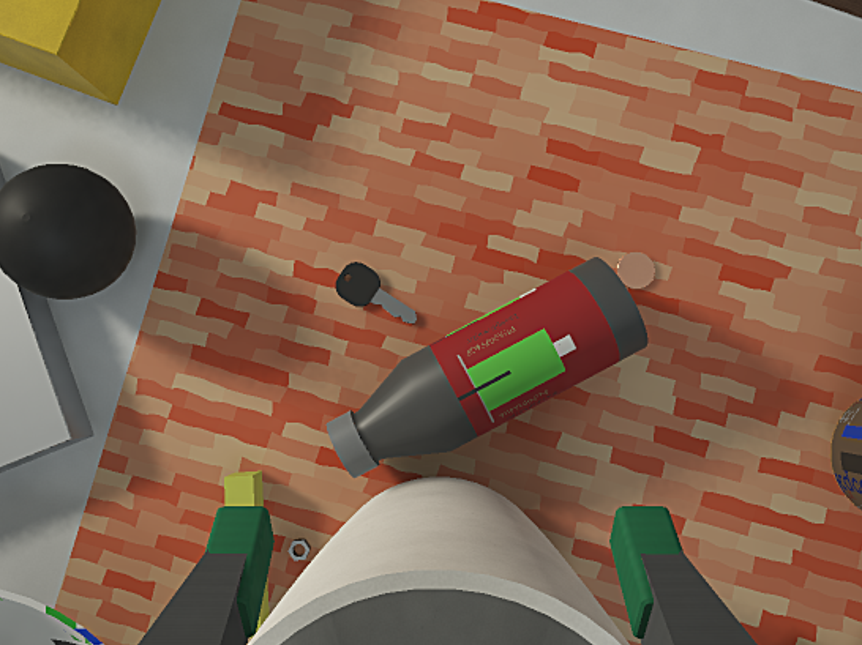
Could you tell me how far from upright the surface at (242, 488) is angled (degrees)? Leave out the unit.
90
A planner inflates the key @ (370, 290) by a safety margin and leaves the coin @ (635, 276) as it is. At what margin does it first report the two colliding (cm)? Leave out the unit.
11
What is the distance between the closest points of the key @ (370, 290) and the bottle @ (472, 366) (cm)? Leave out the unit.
2
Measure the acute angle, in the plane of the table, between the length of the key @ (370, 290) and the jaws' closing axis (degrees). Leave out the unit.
33
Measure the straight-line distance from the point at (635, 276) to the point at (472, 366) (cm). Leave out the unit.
11
